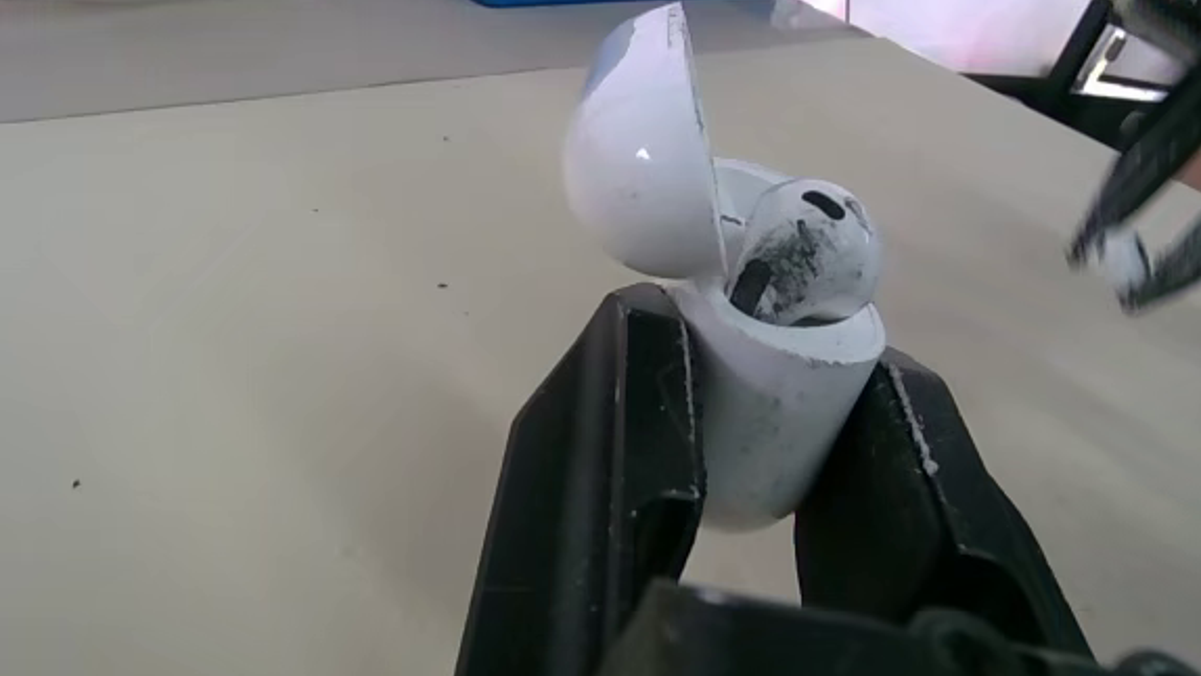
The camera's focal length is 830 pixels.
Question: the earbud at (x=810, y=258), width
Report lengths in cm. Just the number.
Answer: 1.3

